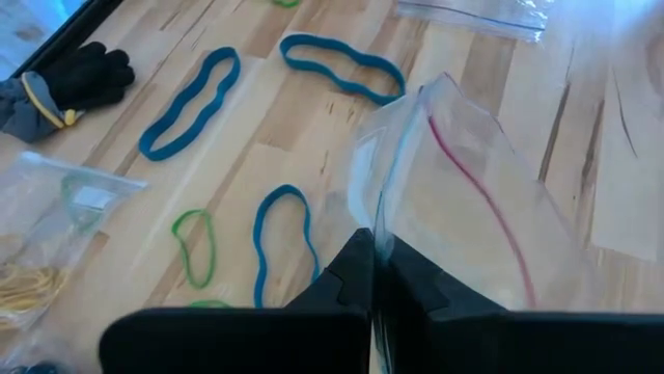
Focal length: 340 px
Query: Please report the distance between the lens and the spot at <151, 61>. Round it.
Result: It's roughly 0.42 meters from the lens.
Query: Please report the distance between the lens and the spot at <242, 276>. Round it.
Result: It's roughly 0.28 meters from the lens.
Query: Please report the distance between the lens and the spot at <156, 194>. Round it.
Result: It's roughly 0.33 meters from the lens.
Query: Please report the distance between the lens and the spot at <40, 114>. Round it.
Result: It's roughly 0.36 meters from the lens.
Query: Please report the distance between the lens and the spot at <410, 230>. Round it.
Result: It's roughly 0.28 meters from the lens.
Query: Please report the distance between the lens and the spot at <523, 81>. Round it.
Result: It's roughly 0.34 meters from the lens.
